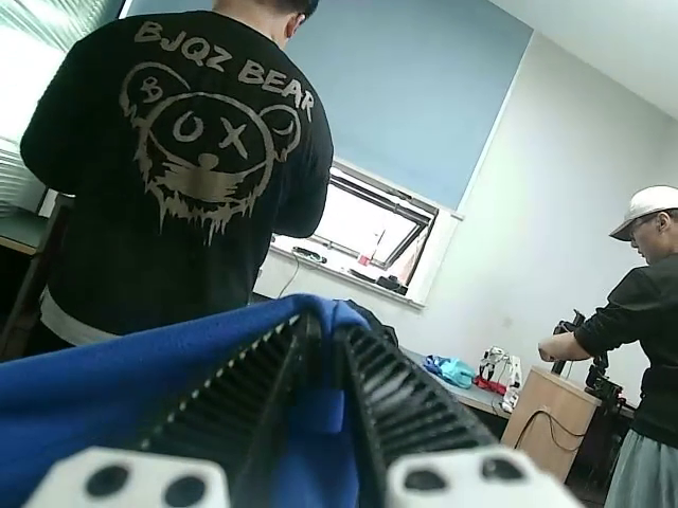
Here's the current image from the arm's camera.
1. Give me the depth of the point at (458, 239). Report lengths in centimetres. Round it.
267
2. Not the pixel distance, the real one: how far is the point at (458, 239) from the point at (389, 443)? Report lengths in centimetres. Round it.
266
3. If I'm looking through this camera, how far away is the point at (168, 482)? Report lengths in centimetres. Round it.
7
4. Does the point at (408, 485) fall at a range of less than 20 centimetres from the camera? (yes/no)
Yes
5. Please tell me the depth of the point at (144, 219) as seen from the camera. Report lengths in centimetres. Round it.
69
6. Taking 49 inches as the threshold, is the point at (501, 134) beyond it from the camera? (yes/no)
Yes
